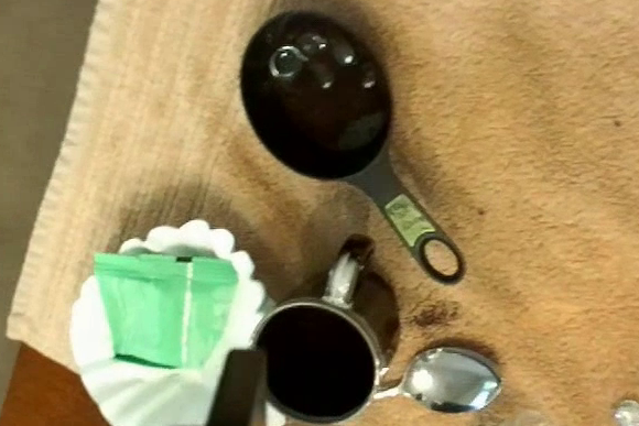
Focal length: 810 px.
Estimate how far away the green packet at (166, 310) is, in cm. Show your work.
Actual span ~ 7.9 cm
Opposite edges: (105, 307), (228, 314)
Span in pixels = sqrt((228 - 105)**2 + (314 - 307)**2) = 123 px
Distance = focal length * actual span / span in pixels = 810 * 7.9 / 123 = 52.0 cm
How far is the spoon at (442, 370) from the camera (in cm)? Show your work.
Actual span ~ 3.9 cm
Opposite edges: (434, 409), (447, 347)
Span in pixels = sqrt((447 - 434)**2 + (409 - 347)**2) = 63 px
Distance = focal length * actual span / span in pixels = 810 * 3.9 / 63 = 50.1 cm
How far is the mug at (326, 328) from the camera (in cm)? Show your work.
Actual span ~ 6.5 cm
Opposite edges: (297, 296), (378, 384)
Span in pixels = sqrt((378 - 297)**2 + (384 - 296)**2) = 120 px
Distance = focal length * actual span / span in pixels = 810 * 6.5 / 120 = 43.9 cm
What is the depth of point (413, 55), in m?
0.448
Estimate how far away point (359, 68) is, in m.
0.453
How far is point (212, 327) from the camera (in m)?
0.510
